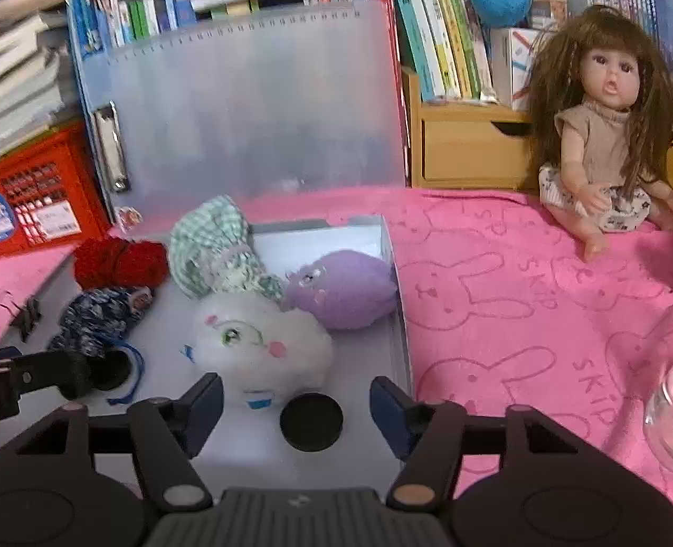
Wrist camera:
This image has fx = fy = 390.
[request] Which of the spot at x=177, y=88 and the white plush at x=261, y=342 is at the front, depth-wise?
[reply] Checking the spot at x=177, y=88 against the white plush at x=261, y=342, the one with less depth is the white plush at x=261, y=342.
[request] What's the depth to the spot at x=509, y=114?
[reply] In camera coordinates, the spot at x=509, y=114 has a depth of 0.390 metres.
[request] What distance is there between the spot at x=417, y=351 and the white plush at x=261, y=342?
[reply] As the crow flies, the spot at x=417, y=351 to the white plush at x=261, y=342 is 0.101 metres.
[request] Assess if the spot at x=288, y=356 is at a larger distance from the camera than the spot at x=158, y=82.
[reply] no
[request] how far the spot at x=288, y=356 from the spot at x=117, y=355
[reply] A string stretched from the spot at x=288, y=356 to the spot at x=117, y=355 would measure 0.137 metres.
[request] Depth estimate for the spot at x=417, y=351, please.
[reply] The spot at x=417, y=351 is at a depth of 0.244 metres.
